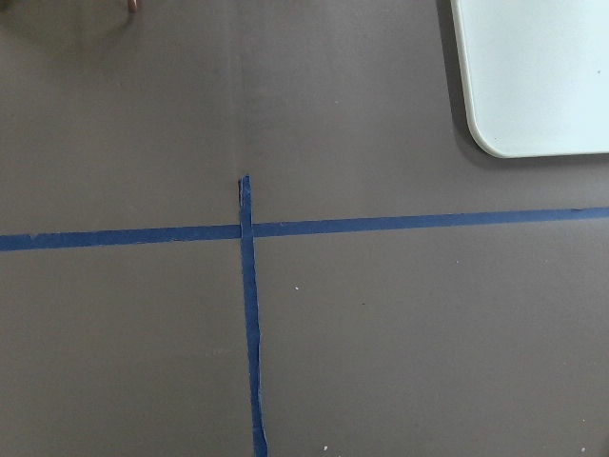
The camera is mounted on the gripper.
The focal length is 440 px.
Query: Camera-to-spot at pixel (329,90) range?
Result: Around 343 mm
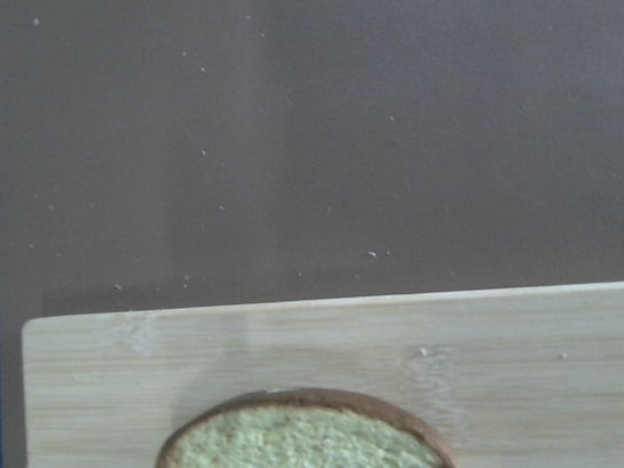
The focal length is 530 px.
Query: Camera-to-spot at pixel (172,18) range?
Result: Around 229 mm
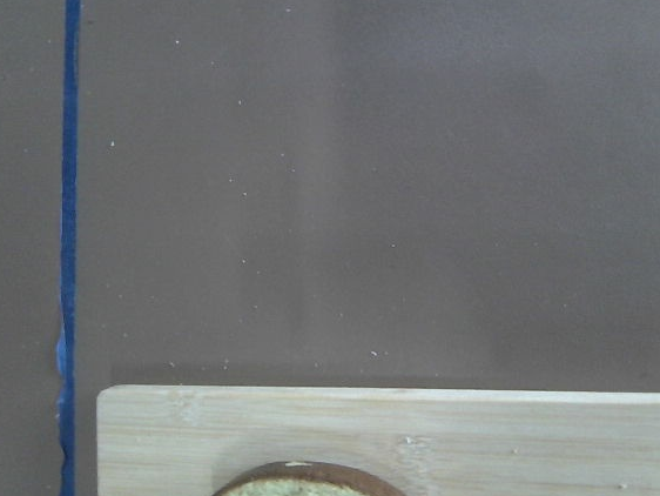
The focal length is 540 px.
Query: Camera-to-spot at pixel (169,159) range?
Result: Around 298 mm
